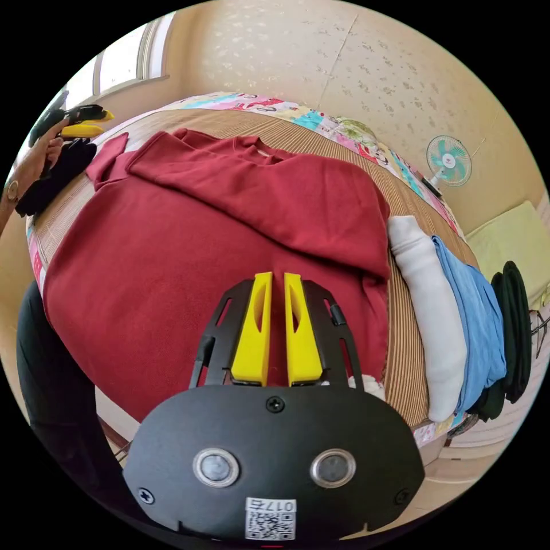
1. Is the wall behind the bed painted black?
No, it is a pale beige
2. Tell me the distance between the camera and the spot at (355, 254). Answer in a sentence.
In this image, the depth of the spot at (355, 254) is roughly 0.148 meters.
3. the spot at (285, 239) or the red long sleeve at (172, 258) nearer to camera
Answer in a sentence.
Of the red long sleeve at (172, 258) and the spot at (285, 239), the one nearer the lens is the red long sleeve at (172, 258).
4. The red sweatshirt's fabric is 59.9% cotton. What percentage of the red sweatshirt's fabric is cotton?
59.9%
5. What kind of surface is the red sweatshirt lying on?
A brown striped mat on a bed
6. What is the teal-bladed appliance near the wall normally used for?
Blowing air to cool people
